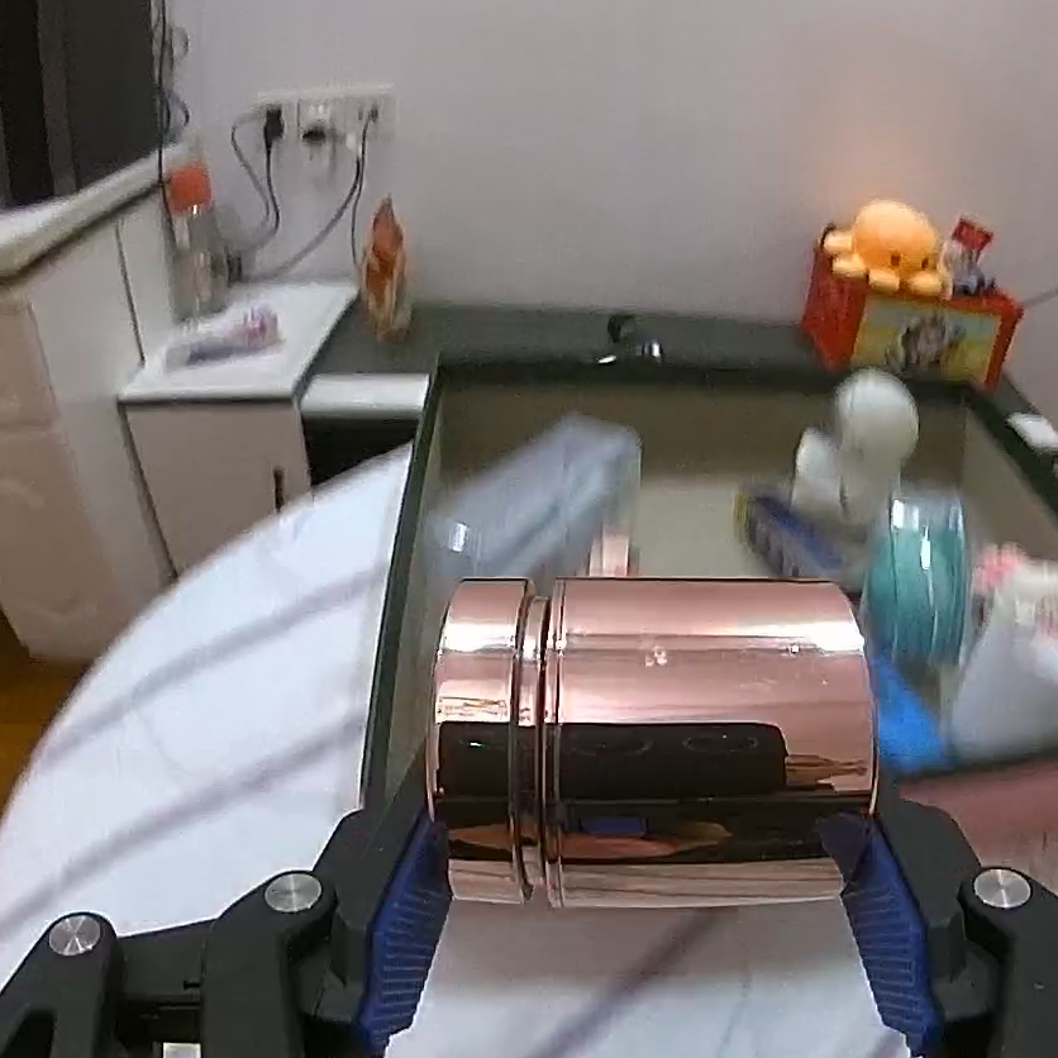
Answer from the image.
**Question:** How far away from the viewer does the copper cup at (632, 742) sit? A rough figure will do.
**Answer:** About 9 cm.

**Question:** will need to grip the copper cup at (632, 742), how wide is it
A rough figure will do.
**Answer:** About 6 cm.

